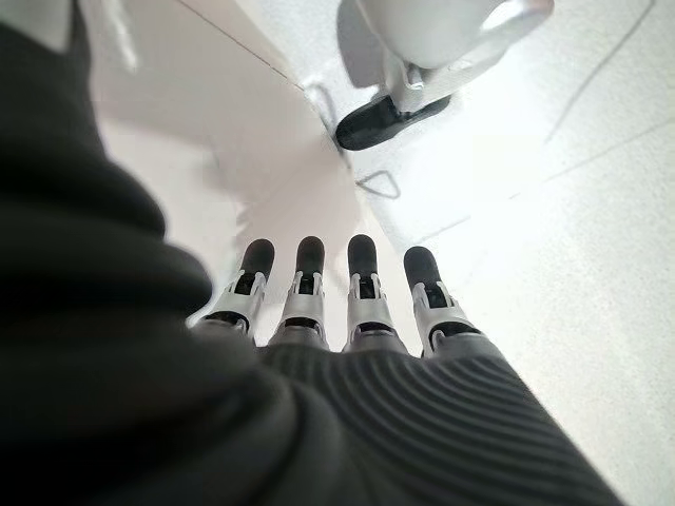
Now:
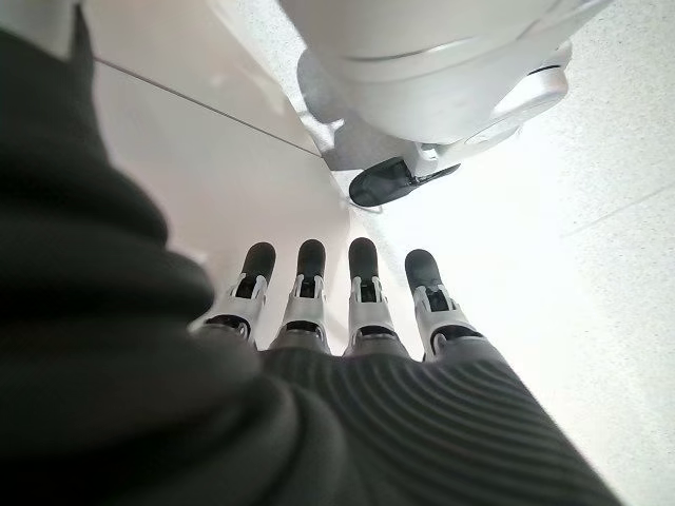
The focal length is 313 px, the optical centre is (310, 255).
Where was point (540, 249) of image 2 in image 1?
[527, 190]
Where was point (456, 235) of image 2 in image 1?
[441, 177]
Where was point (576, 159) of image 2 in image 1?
[568, 94]
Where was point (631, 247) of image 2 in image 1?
[621, 188]
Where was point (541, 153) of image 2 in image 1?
[533, 88]
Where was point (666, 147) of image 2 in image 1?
[661, 81]
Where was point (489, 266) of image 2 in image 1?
[474, 208]
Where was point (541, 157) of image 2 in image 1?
[532, 92]
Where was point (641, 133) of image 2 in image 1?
[637, 66]
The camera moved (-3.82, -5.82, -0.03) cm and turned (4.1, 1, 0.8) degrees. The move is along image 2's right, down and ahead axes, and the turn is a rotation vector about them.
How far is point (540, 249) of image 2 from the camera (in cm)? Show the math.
Match in image 1: (527, 190)
Lens distortion: small
With the camera's turn undone = (527, 190) rotated by (-4.1, -1, -0.8) degrees = (516, 211)
Disparity in y = 211 - 249 = -38 px
Pixels from centre = 211 - 255 = -44 px
Depth = (focal length · move down - pixels from centre · move ahead) / disparity = (313 · (-5.82) - (-44) · (-0.03)) / (-38) = (-1821.66 - 1.32) / (-38) = -1822.98 / (-38) = 48.0 cm
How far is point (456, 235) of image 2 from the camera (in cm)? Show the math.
Match in image 1: (441, 177)
Lens distortion: small
With the camera's turn undone = (441, 177) rotated by (-4.1, -1, -0.8) degrees = (432, 199)
Disparity in y = 199 - 235 = -36 px
Pixels from centre = 199 - 255 = -56 px
Depth = (focal length · move down - pixels from centre · move ahead) / disparity = (313 · (-5.82) - (-56) · (-0.03)) / (-36) = (-1821.66 - 1.68) / (-36) = -1823.34 / (-36) = 50.6 cm
